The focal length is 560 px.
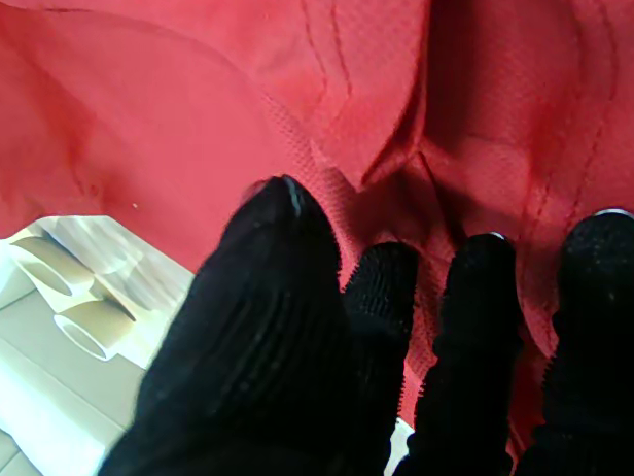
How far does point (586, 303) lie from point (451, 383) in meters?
0.039

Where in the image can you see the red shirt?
(160, 68)

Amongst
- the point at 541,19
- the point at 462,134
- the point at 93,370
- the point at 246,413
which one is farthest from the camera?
the point at 93,370

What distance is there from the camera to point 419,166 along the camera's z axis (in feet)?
0.433

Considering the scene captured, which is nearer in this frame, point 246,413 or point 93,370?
point 246,413

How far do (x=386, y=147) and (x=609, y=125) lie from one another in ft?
0.152

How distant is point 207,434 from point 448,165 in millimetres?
86

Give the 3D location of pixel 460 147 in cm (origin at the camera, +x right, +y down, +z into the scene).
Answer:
(3.2, -2.0, 12.1)

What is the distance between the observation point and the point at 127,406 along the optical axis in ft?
2.153

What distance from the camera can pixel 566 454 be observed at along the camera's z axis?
9.9cm

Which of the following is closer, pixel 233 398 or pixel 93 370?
pixel 233 398

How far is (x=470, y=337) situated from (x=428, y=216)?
0.034 m

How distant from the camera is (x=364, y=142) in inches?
4.86

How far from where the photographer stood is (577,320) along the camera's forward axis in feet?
0.328

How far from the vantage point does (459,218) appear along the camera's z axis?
136mm

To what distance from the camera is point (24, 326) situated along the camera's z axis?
0.801 metres

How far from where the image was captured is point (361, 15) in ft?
0.348

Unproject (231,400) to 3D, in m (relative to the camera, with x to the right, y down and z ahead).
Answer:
(-0.009, 0.018, 0.064)
